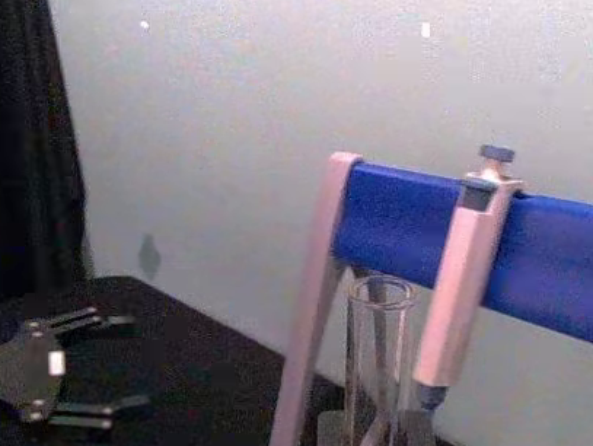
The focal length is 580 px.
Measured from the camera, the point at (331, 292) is 41.4 centimetres away.
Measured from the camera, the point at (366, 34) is 50.5 centimetres away.
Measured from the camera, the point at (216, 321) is 77.0 centimetres away.
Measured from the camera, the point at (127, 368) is 65.6 centimetres away.
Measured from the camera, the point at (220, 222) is 73.2 centimetres away.
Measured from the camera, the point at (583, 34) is 37.0 centimetres away.
